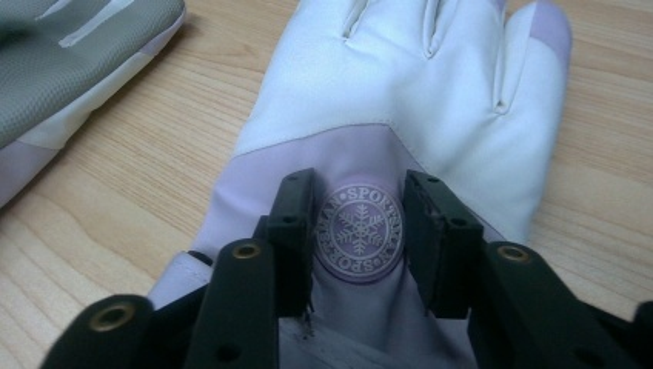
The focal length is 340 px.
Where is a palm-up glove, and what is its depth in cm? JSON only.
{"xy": [411, 85], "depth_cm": 11.2}
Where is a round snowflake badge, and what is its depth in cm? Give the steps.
Position in the image: (359, 226)
Edge pixels: (359, 185), (359, 282)
Size in the image = 282 - 185 = 97 px
True size ~ 2.5 cm
Depth = focal length * true size / size in the image = 340 * 2.5 / 97 = 8.8 cm
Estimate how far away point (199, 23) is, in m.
0.189
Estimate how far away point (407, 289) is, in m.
0.087
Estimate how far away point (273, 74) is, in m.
0.121
